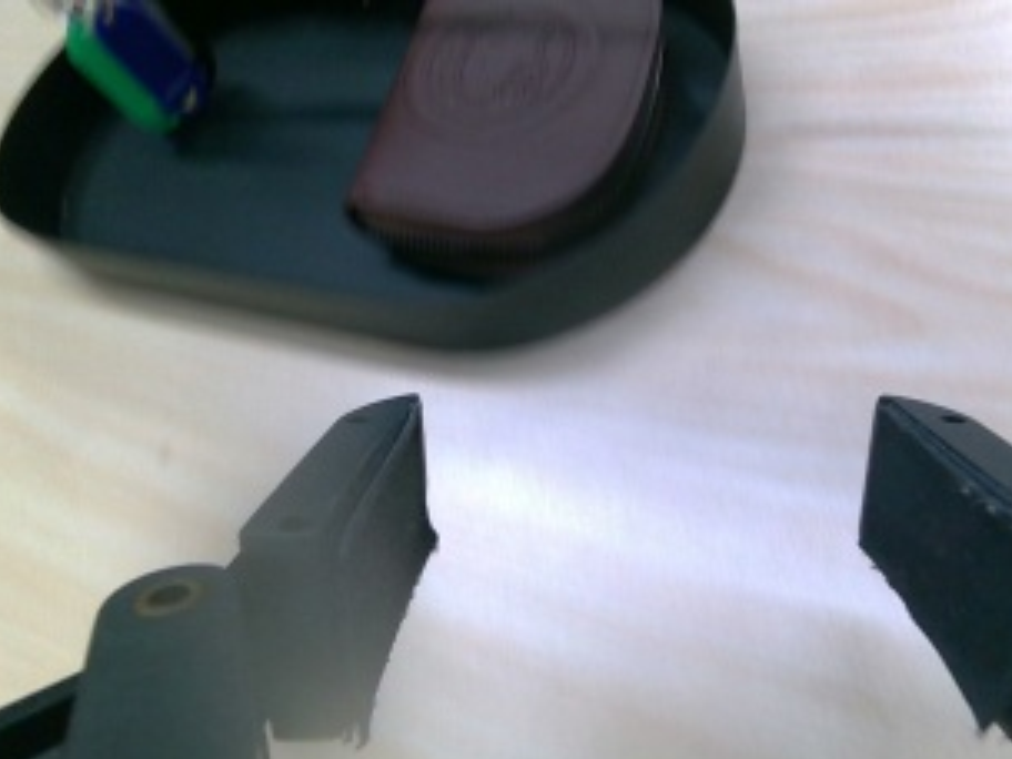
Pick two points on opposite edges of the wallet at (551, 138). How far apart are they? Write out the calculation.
Physical span ≈ 8.4 cm
Edges: (374, 138), (654, 138)
Apparent span = 654 - 374 = 280 px
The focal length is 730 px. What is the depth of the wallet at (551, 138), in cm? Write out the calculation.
Depth = focal length × physical span / apparent span = 730 × 8.4 / 280 = 21.9 cm
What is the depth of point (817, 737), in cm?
14.3
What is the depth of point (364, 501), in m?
0.078
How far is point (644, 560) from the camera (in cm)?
16.8
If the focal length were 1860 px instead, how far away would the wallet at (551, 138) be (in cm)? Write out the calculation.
Depth = focal length × physical span / apparent span = 1860 × 8.4 / 280 = 55.8 cm
